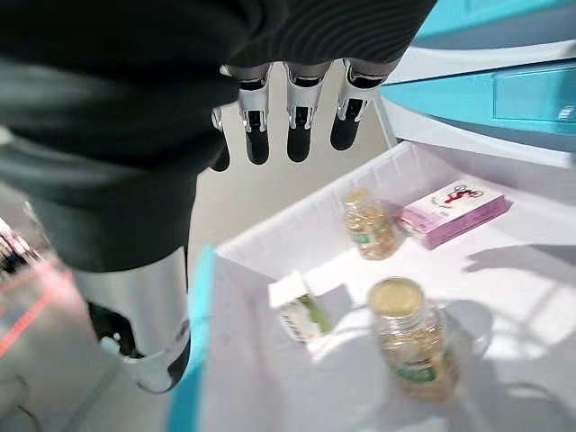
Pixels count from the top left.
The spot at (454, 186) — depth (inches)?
The spot at (454, 186) sits about 16 in away.
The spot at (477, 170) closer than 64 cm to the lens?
yes
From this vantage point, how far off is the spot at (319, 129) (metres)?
0.67 m.
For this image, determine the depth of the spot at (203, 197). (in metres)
Maybe 0.69 m.
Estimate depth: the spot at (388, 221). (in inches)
Roughly 16 in.
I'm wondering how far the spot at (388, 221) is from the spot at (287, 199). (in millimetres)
Straight line: 353 mm.
